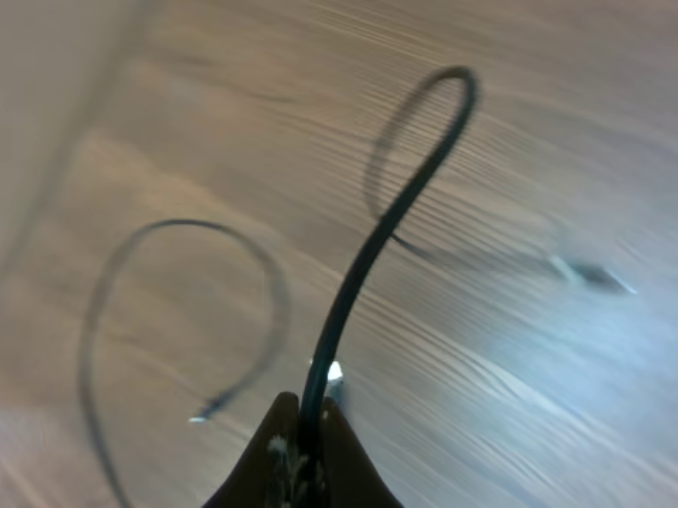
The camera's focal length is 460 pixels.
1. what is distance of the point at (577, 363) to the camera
roughly 359 mm
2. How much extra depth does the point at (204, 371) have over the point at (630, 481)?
roughly 83 mm
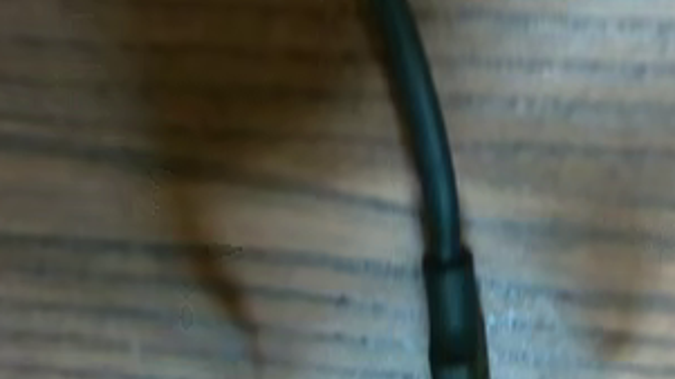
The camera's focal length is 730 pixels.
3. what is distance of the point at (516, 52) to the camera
roughly 83 mm
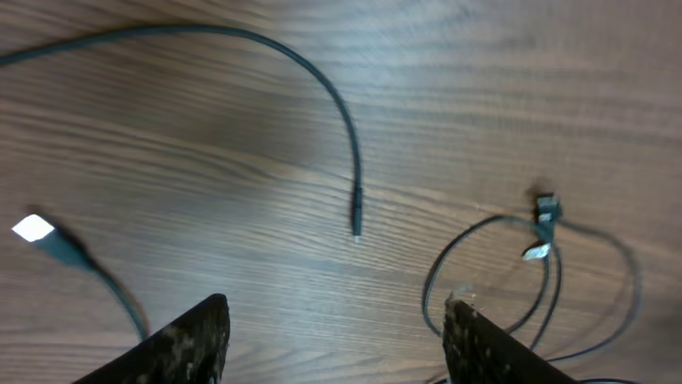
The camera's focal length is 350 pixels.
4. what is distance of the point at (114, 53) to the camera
roughly 192 mm
